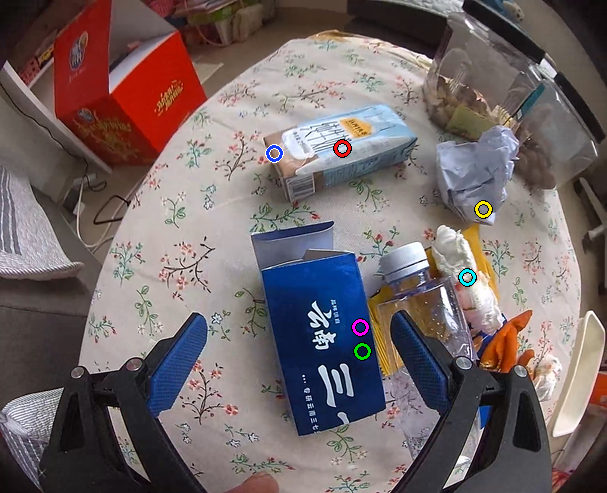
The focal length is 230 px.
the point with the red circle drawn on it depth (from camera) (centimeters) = 15.6
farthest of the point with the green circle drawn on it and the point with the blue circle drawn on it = point with the blue circle drawn on it
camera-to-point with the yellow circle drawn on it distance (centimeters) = 14.4
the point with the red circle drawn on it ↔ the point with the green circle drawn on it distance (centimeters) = 13.6
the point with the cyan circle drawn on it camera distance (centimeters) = 12.4
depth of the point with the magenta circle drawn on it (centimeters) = 12.3
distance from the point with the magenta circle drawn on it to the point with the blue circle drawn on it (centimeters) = 13.0
